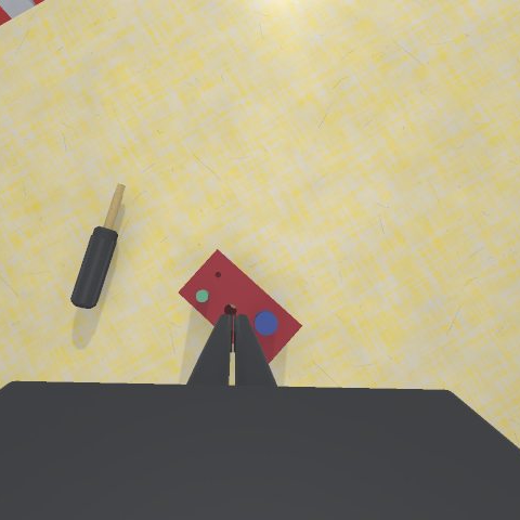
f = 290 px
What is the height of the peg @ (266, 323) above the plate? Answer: 10 mm
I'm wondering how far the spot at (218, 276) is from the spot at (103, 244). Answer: 120 mm
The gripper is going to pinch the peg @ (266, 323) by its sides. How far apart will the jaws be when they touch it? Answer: 16 mm
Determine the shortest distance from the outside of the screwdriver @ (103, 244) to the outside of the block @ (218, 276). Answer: 83 mm
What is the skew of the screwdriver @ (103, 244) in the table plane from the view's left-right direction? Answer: 74°
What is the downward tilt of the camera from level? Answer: 85°
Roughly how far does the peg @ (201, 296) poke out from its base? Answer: 7 mm
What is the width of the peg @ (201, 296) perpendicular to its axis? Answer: 9 mm
